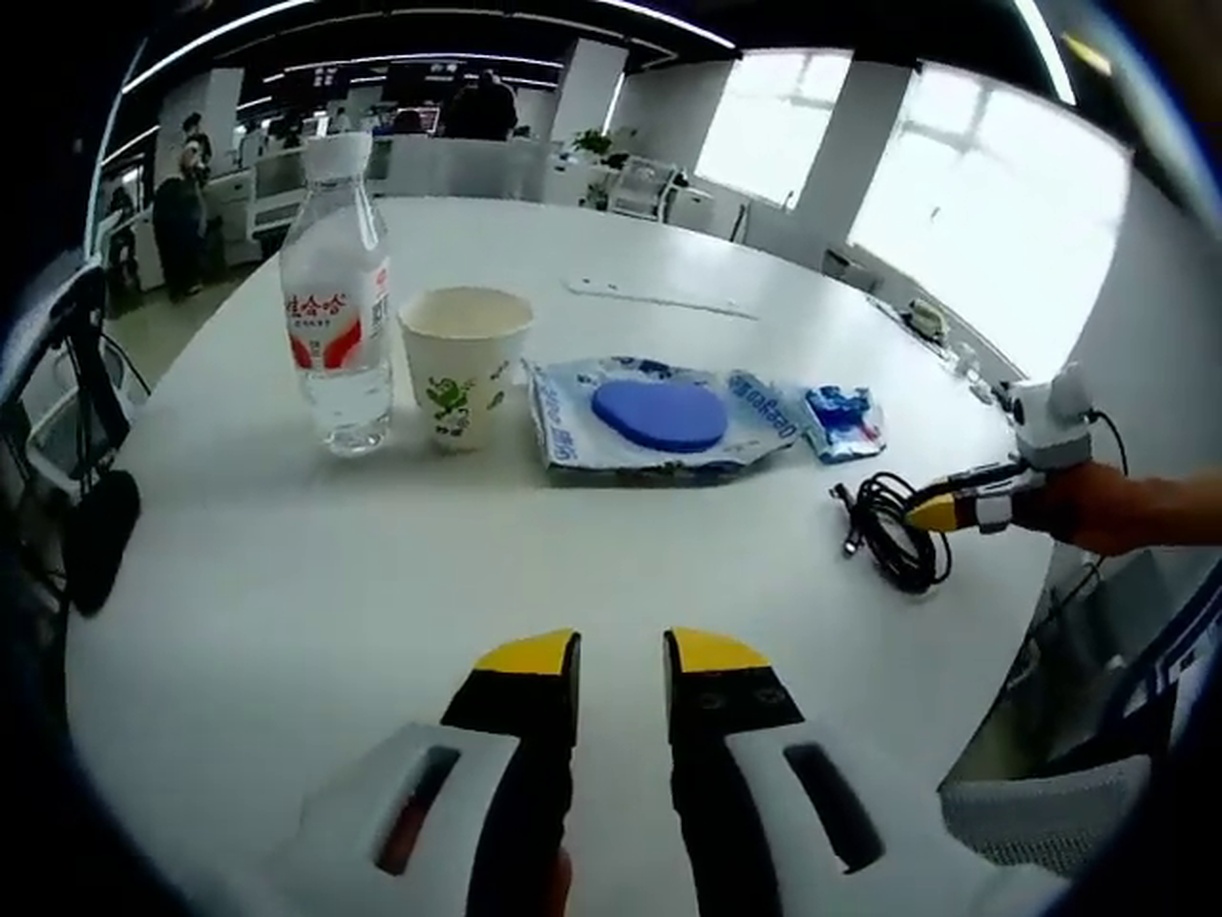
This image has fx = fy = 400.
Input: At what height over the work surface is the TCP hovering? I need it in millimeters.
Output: I'd estimate 55mm.
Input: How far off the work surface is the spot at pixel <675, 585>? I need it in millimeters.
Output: Its height is 0mm.
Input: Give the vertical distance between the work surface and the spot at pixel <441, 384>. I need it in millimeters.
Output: Its height is 50mm.
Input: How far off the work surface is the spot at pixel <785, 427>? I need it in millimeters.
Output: Its height is 21mm.
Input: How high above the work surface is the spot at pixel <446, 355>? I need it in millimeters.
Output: Its height is 68mm.
